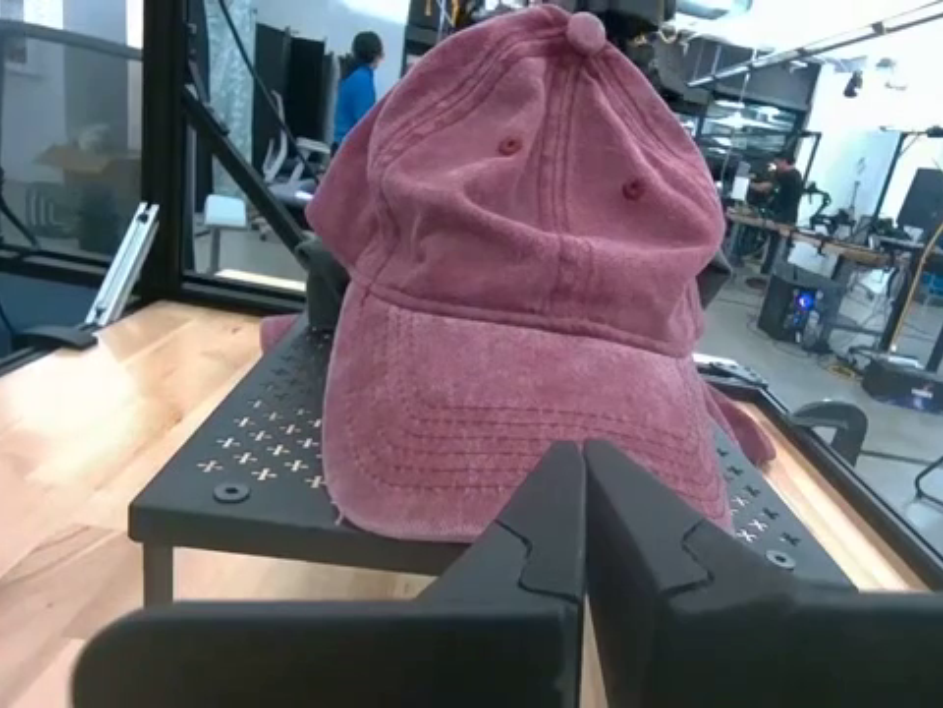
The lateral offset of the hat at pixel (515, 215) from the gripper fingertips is 1.2 centimeters to the left.
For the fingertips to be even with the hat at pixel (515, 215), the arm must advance 13.2 centimeters.
